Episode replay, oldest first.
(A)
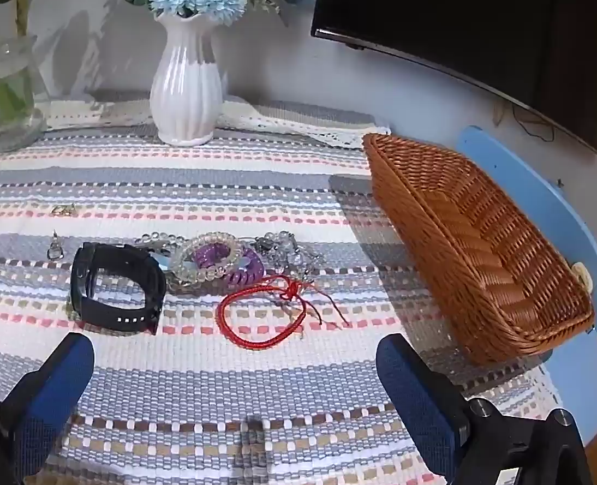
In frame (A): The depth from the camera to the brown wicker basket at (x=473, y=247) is 34.7cm.
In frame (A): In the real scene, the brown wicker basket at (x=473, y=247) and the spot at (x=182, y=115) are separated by 37.3cm, point to point.
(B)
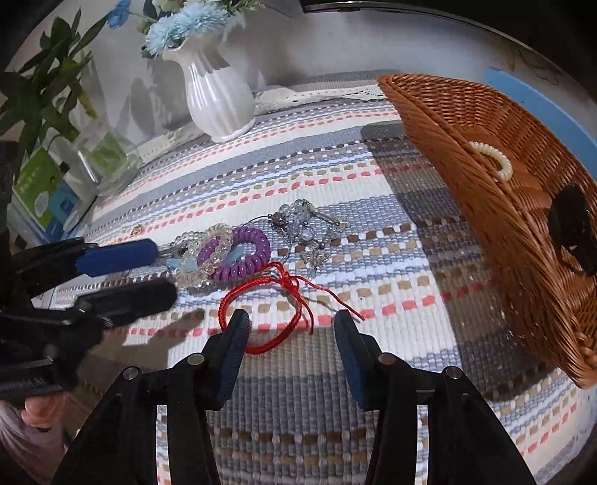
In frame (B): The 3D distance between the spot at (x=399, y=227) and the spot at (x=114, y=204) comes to 45.4cm.
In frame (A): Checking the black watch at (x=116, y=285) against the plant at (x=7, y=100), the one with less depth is the black watch.
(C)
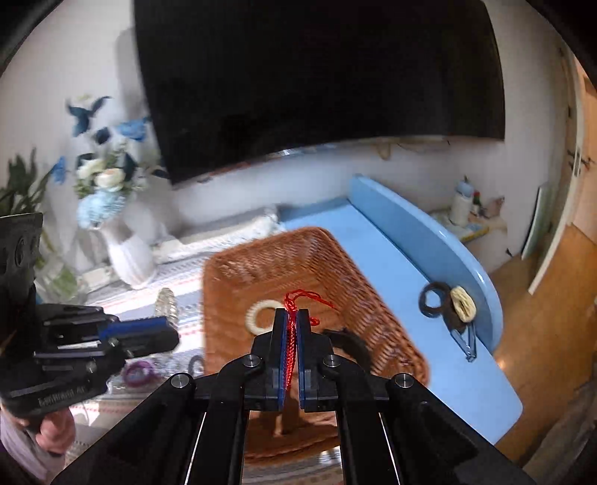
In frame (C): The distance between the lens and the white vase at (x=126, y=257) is 36.6cm.
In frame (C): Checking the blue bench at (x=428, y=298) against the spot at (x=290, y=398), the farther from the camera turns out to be the blue bench at (x=428, y=298).
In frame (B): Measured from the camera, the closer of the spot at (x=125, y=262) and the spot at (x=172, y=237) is the spot at (x=125, y=262).
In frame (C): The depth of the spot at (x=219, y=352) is 21.4cm.
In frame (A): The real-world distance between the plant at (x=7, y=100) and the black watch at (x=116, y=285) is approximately 33.7cm.
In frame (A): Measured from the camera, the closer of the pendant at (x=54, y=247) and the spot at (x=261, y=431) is the spot at (x=261, y=431).
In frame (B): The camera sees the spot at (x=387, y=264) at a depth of 14.1cm.
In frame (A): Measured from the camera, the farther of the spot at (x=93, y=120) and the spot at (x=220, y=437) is the spot at (x=93, y=120).
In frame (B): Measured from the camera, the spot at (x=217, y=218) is 20.9cm away.
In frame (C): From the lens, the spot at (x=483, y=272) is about 21.7cm away.
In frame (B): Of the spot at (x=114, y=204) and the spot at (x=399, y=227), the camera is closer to the spot at (x=399, y=227).
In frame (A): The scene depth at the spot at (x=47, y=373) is 6.7cm.
